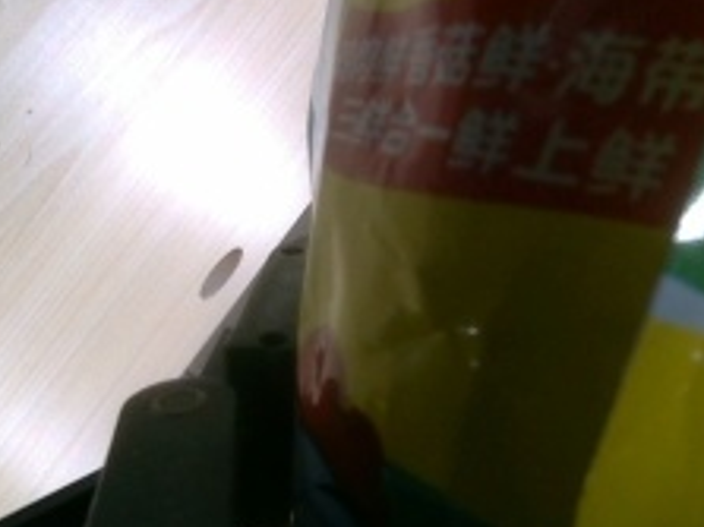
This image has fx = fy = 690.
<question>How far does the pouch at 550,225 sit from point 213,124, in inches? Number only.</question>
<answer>15.5</answer>
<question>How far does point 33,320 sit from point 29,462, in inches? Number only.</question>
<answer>6.9</answer>
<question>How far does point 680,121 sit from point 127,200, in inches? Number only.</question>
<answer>14.7</answer>
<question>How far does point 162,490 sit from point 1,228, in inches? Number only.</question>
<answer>11.0</answer>
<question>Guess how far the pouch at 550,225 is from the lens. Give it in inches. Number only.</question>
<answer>2.0</answer>
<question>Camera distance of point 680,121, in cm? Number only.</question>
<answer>4.8</answer>
